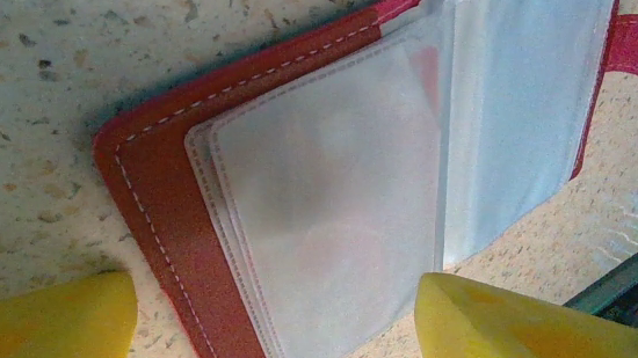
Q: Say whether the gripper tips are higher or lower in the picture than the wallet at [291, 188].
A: The gripper tips are lower in the picture.
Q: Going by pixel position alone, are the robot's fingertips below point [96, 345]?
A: No.
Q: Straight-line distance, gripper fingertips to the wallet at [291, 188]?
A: Something like 23 millimeters.
